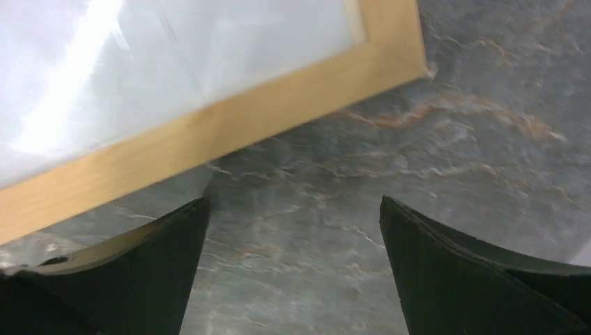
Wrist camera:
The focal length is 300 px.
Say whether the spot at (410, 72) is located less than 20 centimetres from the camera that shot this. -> yes
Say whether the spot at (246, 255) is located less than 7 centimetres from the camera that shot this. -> no
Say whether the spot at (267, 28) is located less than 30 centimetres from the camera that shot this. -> yes
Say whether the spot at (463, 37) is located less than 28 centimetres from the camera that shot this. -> yes
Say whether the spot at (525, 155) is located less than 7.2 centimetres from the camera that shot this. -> no
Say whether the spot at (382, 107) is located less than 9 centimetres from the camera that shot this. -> no
